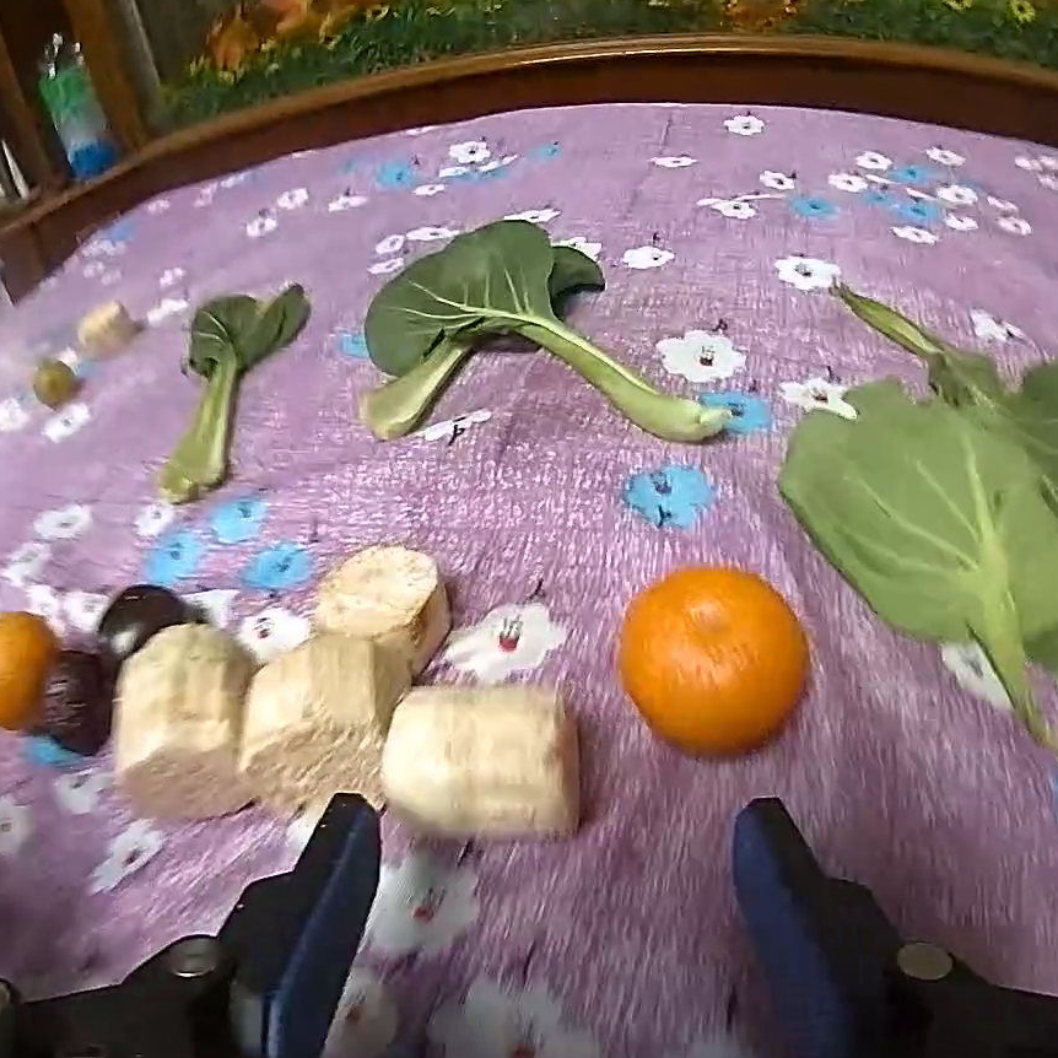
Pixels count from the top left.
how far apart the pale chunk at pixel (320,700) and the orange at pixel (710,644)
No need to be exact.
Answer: 71 millimeters
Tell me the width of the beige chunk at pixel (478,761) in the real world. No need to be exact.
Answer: 34 millimeters
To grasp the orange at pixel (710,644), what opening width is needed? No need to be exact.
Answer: 33 millimeters
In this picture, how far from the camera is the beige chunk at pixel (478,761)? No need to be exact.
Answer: 127 millimeters
